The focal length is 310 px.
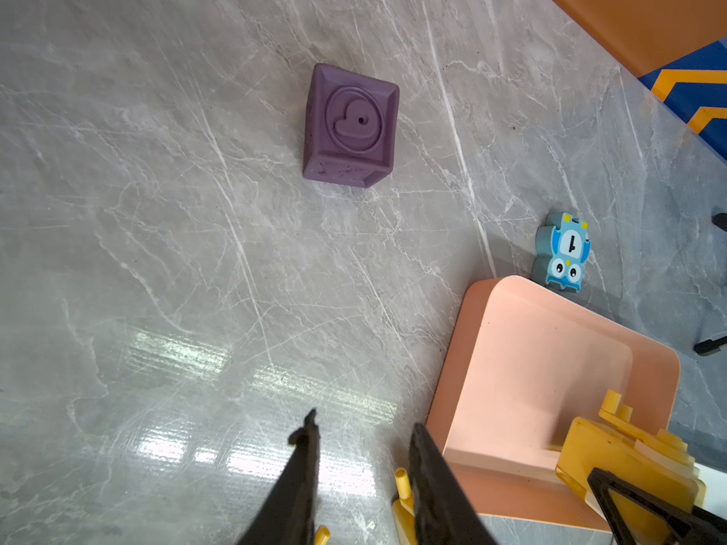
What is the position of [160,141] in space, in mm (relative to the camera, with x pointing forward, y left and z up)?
(209, 138, 84)

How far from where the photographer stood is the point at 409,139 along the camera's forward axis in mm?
263

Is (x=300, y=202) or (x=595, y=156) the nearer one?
(x=300, y=202)

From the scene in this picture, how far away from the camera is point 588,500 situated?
27.8 cm

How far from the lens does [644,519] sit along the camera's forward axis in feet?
0.78

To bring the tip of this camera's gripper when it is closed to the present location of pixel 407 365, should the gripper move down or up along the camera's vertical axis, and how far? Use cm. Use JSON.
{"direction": "down", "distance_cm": 2.8}

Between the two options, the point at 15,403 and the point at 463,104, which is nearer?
the point at 15,403

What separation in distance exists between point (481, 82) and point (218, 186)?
0.25 metres

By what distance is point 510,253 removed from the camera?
30.1 centimetres

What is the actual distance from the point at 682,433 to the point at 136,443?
2.028 feet

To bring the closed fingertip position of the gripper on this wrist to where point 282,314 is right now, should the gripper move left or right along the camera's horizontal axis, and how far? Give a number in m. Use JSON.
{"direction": "left", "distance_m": 0.064}

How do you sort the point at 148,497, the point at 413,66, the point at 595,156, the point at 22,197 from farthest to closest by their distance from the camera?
the point at 595,156 > the point at 413,66 > the point at 148,497 > the point at 22,197

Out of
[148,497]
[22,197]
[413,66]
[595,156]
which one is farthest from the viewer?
[595,156]

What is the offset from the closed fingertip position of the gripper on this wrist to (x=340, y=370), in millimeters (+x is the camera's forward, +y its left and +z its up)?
(158, 21, -27)

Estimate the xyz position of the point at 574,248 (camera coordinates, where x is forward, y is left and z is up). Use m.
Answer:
(0.302, -0.212, 0.023)

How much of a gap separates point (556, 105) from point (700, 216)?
0.895 ft

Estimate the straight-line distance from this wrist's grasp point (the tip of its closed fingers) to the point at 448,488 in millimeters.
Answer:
31

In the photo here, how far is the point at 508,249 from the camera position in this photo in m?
0.30

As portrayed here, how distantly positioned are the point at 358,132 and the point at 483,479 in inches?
12.15

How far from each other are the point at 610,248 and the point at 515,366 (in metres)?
0.18

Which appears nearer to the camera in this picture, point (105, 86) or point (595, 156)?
point (105, 86)

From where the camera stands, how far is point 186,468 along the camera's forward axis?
224 millimetres

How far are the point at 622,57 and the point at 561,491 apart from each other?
1.528 ft

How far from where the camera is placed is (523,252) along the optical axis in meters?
0.31

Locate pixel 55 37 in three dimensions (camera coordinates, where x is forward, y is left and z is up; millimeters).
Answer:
(190, 190, 136)

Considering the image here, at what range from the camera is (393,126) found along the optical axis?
0.665ft

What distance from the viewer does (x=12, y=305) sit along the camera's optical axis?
7.50 inches
